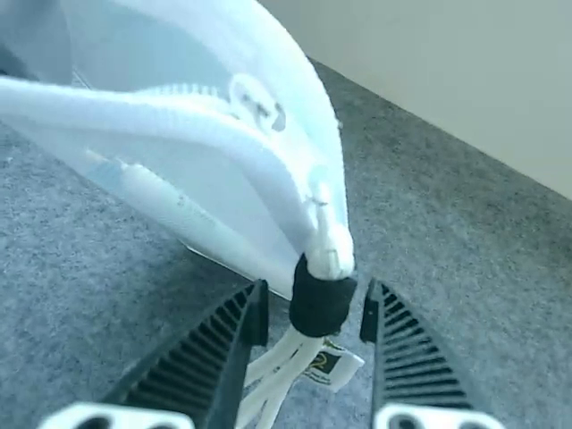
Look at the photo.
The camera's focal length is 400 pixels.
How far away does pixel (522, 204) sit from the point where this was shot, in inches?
14.2 in
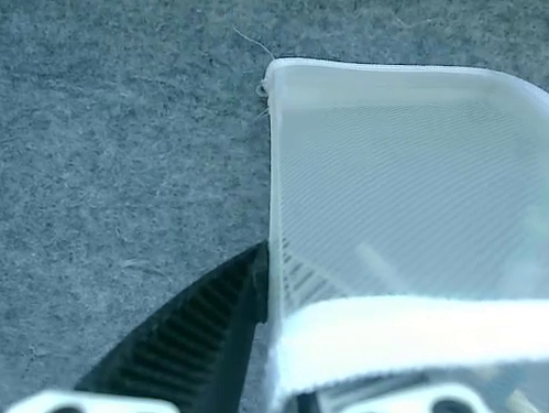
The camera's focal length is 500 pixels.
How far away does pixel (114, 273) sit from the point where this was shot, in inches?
11.2 in
